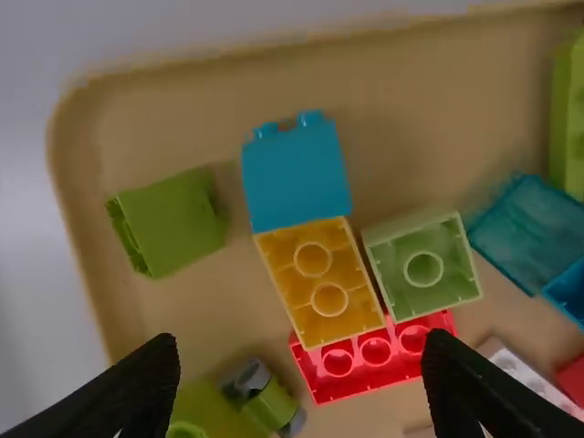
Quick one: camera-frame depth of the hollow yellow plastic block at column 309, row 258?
0.131 meters
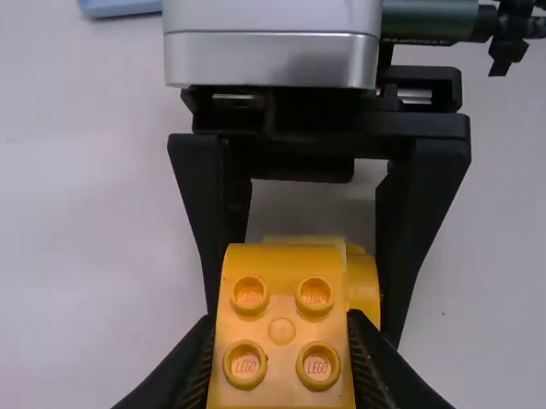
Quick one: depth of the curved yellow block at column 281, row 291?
0.090 meters
